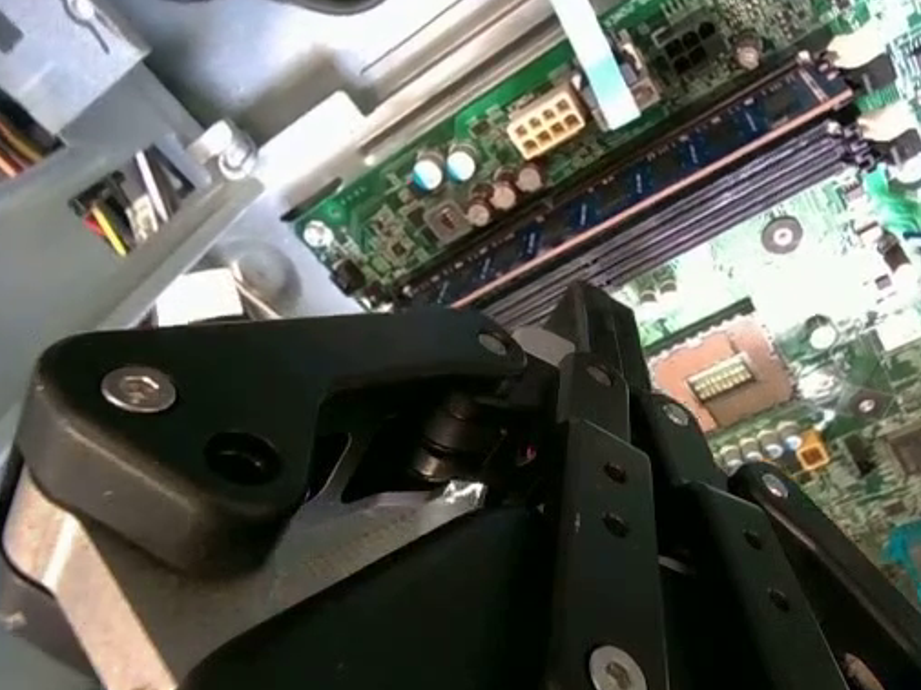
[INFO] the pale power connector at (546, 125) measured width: 1.4 cm.
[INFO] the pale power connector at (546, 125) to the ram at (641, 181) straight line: 2.9 cm.
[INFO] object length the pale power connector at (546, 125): 2.0 cm.
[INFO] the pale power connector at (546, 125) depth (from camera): 18.4 cm.
